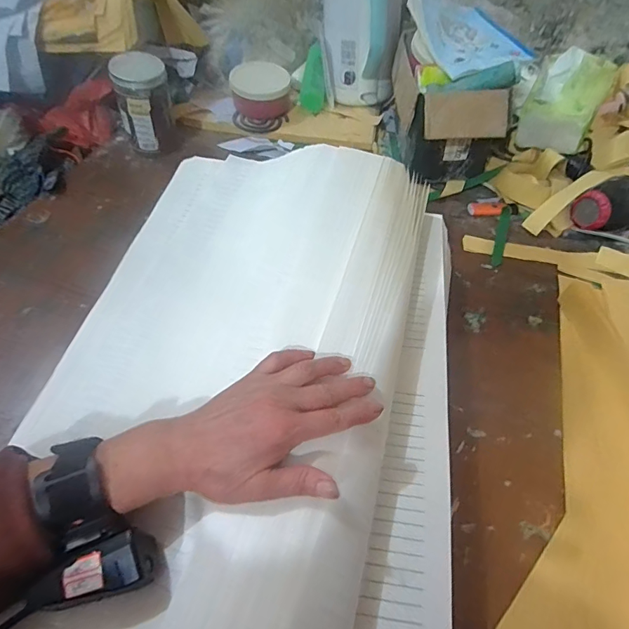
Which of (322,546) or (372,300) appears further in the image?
(372,300)

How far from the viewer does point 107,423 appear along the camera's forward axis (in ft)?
1.168

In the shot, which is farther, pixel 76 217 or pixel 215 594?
pixel 76 217

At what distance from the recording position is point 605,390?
507 mm

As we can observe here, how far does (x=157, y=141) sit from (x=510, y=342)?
0.662 m

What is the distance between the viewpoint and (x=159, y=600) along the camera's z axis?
272mm

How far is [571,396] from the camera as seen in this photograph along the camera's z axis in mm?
514

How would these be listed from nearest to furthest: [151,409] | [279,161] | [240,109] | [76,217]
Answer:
[151,409]
[279,161]
[76,217]
[240,109]

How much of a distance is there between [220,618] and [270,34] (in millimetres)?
1033

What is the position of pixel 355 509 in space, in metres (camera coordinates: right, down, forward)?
(0.030, 0.141, 0.306)

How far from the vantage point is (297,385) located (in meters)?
0.321

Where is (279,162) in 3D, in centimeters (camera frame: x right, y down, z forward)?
(-4.7, -20.4, 57.6)

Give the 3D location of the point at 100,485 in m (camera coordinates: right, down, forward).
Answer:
(-0.136, 0.109, 0.273)

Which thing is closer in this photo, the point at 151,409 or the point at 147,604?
the point at 147,604

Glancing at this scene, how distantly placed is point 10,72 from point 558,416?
97.3 cm

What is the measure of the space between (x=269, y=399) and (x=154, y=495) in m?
0.097

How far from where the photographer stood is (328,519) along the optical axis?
0.288 m

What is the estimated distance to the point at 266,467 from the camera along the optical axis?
0.930ft

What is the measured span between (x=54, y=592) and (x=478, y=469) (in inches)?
15.15

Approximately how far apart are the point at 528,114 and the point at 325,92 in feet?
1.284

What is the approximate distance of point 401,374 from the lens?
1.384ft

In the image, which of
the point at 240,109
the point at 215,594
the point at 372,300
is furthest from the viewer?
the point at 240,109

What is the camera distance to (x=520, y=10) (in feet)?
2.695
